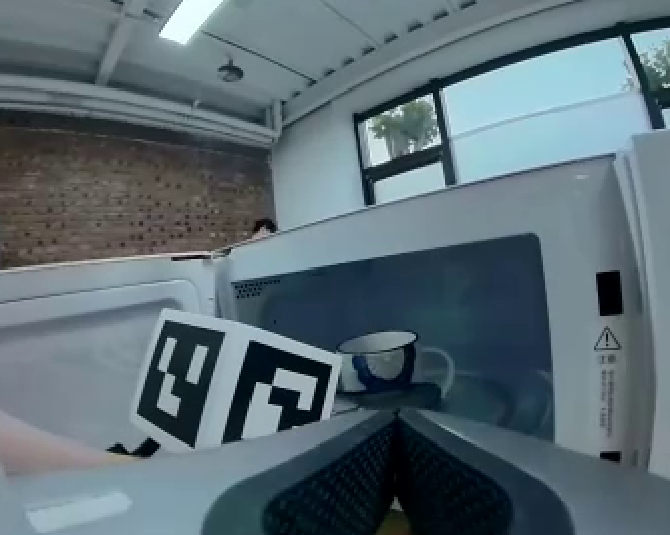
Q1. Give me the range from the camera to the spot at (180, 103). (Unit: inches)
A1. ~98.6 in

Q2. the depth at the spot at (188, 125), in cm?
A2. ~270.5 cm

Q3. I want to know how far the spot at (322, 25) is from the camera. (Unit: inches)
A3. ~82.4 in

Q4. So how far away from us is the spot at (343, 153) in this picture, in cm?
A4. ~302.9 cm

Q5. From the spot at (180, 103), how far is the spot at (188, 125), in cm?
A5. ~23.6 cm

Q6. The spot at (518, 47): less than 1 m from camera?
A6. no

